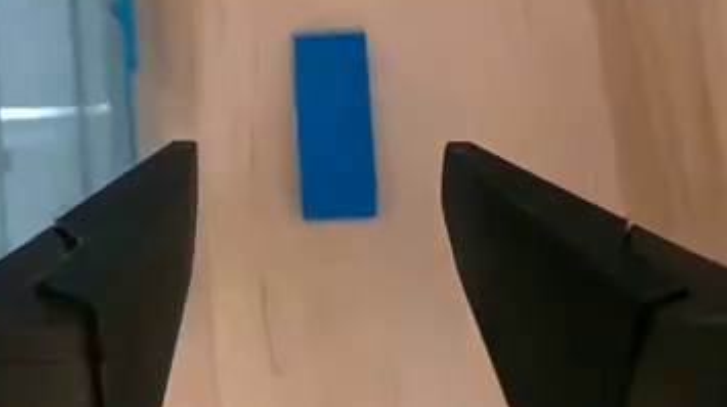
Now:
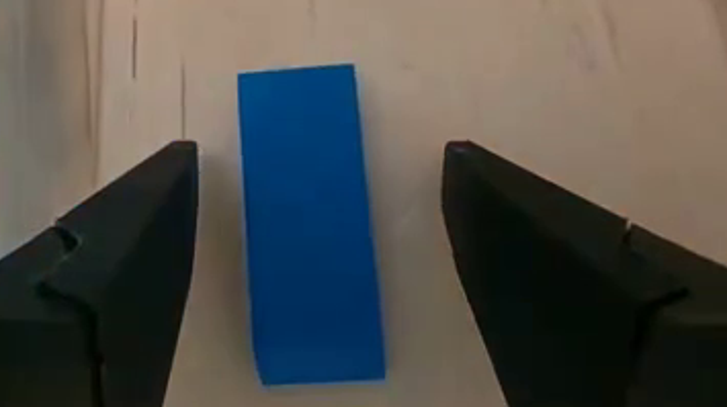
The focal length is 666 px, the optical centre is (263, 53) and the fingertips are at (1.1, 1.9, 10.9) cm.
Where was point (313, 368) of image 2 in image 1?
[337, 209]
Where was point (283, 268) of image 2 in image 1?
[320, 152]
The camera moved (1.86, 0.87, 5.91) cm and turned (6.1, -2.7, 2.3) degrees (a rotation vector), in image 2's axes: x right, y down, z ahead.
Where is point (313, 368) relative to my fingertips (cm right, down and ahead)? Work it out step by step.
In image 1: (337, 209)
Lens distortion: small
Corrected for the turn = (337, 209) rotated by (-6.1, 2.7, -2.3) degrees = (380, 283)
Shift in y = 283 - 368 = -85 px
Pixels from centre = 283 - 53 = 230 px
Depth = (focal length · move down - pixels from centre · move ahead) / shift = (666 · 0.87 - 230 · 5.91) / (-85) = (579.42 - 1359.3) / (-85) = -779.88 / (-85) = 9.2 cm
Right of the camera = (x - centre x) · depth / focal length = (313 - 263) · 9.2 / 666 = 0.7 cm
Down from the camera = (y - centre y) · depth / focal length = (368 - 53) · 9.2 / 666 = 4.4 cm
Offset = (right, down, depth) - fingertips = (0.7, 4.4, 9.2) - (1.1, 1.9, 10.9) = (-0.4, 2.5, -1.7) cm
If I closed now, would that point be between the fingertips? maybe
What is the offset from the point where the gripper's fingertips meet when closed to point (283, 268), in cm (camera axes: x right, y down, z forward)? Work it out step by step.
In image 1: (320, 152)
Lens distortion: small
Corrected for the turn = (320, 152) rotated by (-6.1, 2.7, -2.3) degrees = (359, 224)
Shift in x = 359 - 283 = 76 px
Pixels from centre = 359 - 263 = 96 px
Depth = (focal length · move right - pixels from centre · move ahead) / shift = (666 · 1.86 - 96 · 5.91) / 76 = (1238.76 - 567.36) / 76 = 671.4 / 76 = 8.8 cm
Right of the camera = (x - centre x) · depth / focal length = (283 - 263) · 8.8 / 666 = 0.3 cm
Down from the camera = (y - centre y) · depth / focal length = (268 - 53) · 8.8 / 666 = 2.8 cm
Offset = (right, down, depth) - fingertips = (0.3, 2.8, 8.8) - (1.1, 1.9, 10.9) = (-0.8, 0.9, -2.1) cm
If I closed now, would that point be between the fingertips? yes
